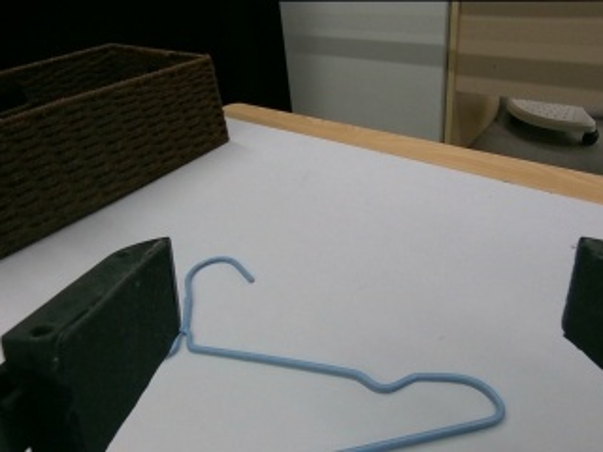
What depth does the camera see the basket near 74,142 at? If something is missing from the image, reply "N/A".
About 44.7 cm.

